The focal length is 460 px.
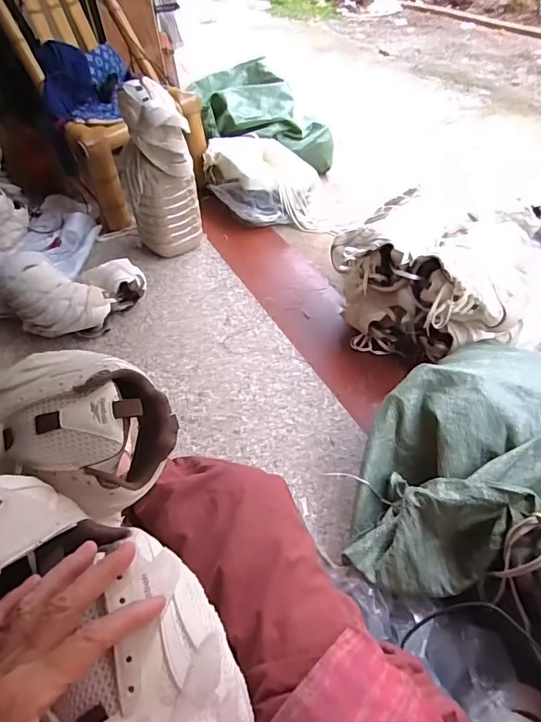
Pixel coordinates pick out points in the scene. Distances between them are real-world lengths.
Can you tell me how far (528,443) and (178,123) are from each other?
3.609 feet

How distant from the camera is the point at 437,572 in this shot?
0.65 metres

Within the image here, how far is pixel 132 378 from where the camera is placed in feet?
1.34

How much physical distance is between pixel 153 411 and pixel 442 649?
0.54 metres

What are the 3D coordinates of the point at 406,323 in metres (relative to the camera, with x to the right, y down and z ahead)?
(0.319, -0.088, 1.087)

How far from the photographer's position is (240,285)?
1.35 m

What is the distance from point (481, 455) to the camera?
75.3 centimetres

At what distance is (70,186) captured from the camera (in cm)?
164.2

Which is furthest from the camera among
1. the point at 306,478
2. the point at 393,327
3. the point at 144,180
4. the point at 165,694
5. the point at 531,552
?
the point at 144,180

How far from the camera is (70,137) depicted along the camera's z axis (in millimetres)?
1388

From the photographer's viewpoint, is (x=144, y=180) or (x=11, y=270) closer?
(x=11, y=270)

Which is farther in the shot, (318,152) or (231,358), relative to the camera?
(318,152)

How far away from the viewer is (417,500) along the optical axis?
66.6cm

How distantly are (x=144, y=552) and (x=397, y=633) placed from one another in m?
0.46

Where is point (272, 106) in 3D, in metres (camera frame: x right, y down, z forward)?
(0.006, -0.955, 1.742)

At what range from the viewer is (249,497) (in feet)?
1.63

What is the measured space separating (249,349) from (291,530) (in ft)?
2.36

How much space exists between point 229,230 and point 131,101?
0.49 metres

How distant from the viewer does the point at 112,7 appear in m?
1.51

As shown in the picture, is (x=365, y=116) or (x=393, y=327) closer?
(x=393, y=327)

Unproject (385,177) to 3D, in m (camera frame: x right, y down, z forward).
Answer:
(0.464, -0.742, 1.874)

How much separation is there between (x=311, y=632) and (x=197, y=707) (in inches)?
6.05

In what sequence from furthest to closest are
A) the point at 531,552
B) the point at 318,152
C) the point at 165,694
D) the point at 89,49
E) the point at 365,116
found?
1. the point at 365,116
2. the point at 318,152
3. the point at 89,49
4. the point at 531,552
5. the point at 165,694
